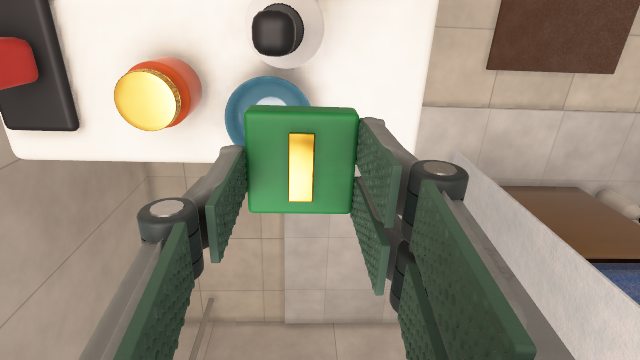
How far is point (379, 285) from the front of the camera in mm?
147

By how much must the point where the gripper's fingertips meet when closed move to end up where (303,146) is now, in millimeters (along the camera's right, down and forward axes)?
(1, -21, 6)

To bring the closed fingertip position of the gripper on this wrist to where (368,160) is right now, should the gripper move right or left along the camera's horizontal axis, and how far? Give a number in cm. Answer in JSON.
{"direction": "right", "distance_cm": 3.2}

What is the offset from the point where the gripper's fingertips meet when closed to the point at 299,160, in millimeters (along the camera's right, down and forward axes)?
(-1, -14, 10)

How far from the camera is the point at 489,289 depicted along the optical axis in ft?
0.22

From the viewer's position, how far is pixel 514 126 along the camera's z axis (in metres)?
1.39

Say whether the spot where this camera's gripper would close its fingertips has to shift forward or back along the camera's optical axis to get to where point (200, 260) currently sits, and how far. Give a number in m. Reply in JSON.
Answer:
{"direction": "back", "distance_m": 0.045}

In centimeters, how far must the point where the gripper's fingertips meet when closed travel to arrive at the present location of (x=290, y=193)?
1.9

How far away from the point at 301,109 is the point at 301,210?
57mm

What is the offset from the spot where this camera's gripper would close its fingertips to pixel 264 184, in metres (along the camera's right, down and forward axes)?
(-0.021, -0.001, 0.018)

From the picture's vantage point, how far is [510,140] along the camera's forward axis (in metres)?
1.42

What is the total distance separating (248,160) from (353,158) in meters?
0.06

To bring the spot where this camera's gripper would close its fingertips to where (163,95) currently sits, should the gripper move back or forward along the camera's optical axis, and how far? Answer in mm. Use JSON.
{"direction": "forward", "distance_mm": 195}

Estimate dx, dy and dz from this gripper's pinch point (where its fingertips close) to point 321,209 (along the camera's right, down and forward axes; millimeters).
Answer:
(10, 14, 26)

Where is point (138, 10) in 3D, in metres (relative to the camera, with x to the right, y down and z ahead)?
(-0.215, -0.201, 0.415)

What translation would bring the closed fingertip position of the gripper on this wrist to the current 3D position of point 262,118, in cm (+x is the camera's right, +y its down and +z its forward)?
(-2.0, -3.5, 0.2)

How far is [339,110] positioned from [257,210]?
7.2 cm

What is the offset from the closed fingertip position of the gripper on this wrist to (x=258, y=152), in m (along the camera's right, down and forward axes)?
(-0.023, -0.018, 0.010)

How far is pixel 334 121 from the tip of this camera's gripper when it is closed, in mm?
38

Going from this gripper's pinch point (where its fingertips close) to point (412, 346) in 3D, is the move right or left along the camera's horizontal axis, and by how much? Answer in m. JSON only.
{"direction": "right", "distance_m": 0.040}
